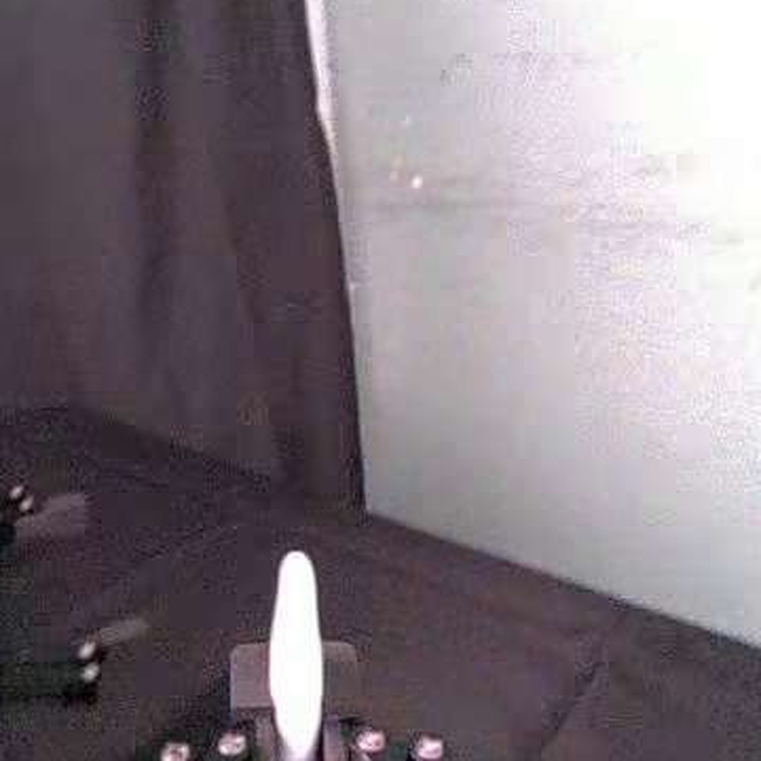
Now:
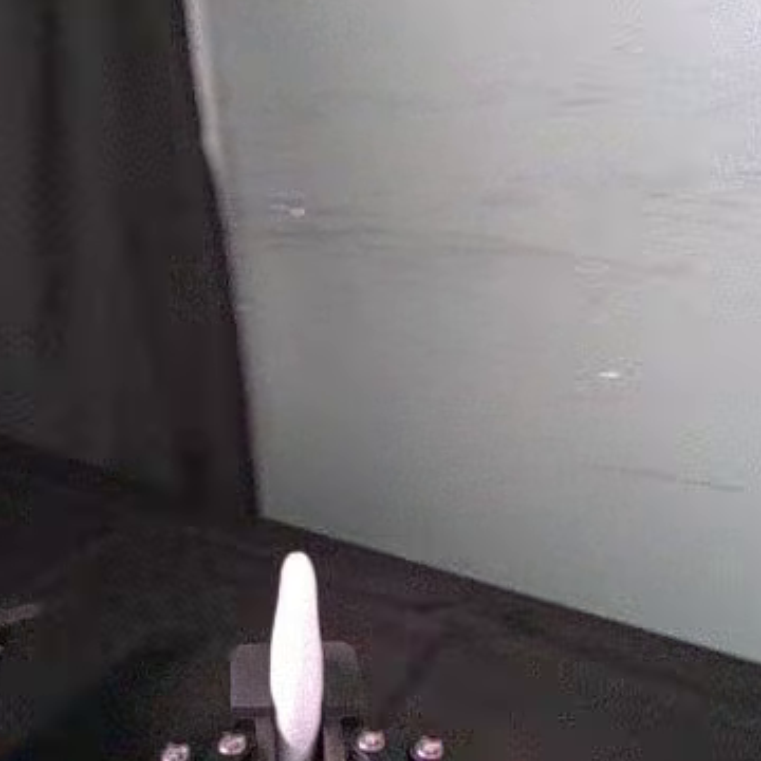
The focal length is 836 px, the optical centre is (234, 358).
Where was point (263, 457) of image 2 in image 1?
[370, 446]
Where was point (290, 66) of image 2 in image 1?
[414, 24]
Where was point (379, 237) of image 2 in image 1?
[509, 212]
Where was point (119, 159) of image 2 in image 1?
[226, 127]
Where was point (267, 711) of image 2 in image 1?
on the gripper
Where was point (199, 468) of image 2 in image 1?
[303, 455]
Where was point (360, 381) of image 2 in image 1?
[481, 369]
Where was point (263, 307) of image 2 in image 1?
[375, 287]
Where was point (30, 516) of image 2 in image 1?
[131, 508]
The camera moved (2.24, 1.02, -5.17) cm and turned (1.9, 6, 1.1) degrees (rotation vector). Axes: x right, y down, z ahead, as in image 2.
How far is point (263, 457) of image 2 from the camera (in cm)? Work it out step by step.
In image 1: (370, 446)
Lens distortion: small
Without the rotation = (370, 446) rotated by (-1.9, -6, -1.1) degrees = (284, 471)
Disparity in x = 284 - 263 = 21 px
Pixels from centre = 284 - 234 = 50 px
Depth = (focal length * move right - pixels from centre * move ahead) / disparity = (836 * 2.24 - 50 * (-5.17)) / 21 = (1872.64 - (-258.5)) / 21 = 2131.14 / 21 = 101.5 cm
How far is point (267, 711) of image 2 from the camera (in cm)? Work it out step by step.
In image 1: it moves with the camera, so can't triangulate
Depth ~ 14.3 cm
